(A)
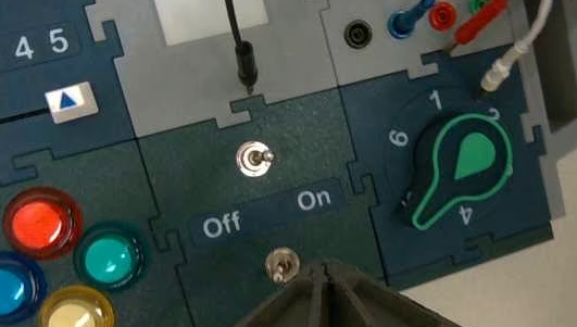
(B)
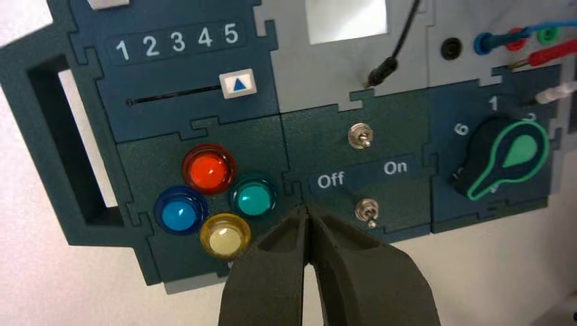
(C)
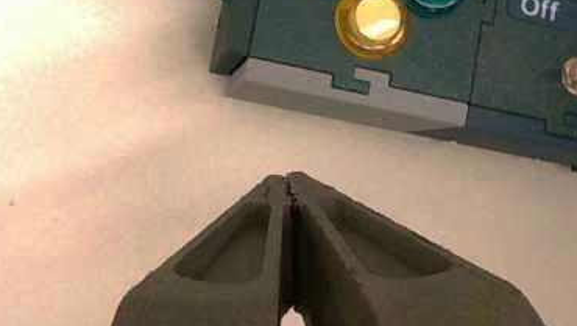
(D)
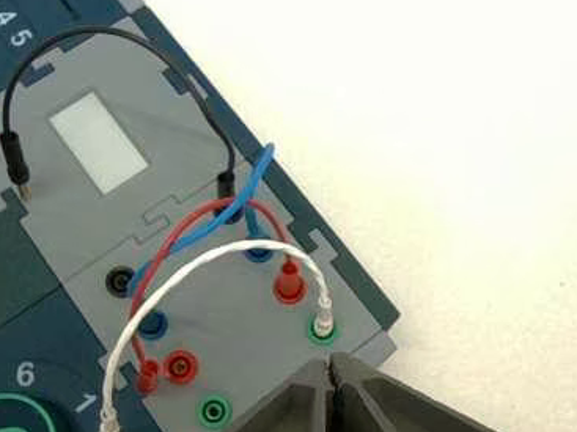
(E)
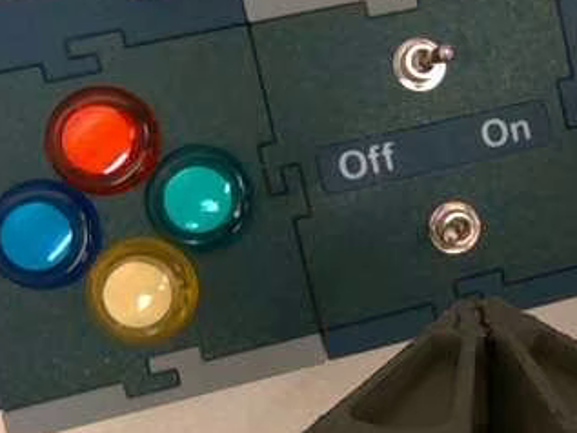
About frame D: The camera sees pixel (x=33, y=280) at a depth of 29.0 cm.
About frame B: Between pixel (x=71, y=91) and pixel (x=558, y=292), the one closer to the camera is pixel (x=71, y=91).
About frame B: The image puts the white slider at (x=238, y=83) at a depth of 16.1 cm.
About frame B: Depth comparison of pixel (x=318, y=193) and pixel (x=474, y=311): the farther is pixel (x=474, y=311).
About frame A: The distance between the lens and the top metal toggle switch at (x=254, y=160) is 22.9 cm.
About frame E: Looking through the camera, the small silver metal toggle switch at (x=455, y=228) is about 25.3 cm away.
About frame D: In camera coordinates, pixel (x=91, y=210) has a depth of 30.2 cm.
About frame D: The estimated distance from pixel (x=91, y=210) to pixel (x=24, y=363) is 7.3 cm.
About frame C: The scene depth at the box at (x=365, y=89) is 29.1 cm.
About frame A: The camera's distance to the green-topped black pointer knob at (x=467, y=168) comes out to 22.6 cm.
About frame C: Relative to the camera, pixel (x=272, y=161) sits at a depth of 36.2 cm.
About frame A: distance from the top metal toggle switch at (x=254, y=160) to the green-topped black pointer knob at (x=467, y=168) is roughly 10.3 cm
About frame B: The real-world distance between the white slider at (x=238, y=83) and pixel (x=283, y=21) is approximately 4.6 cm.
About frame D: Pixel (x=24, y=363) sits 27.7 cm from the camera.
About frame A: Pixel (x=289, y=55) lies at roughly 23.2 cm from the camera.
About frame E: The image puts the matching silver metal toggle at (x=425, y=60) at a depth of 24.9 cm.
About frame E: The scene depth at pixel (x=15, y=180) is 25.4 cm.
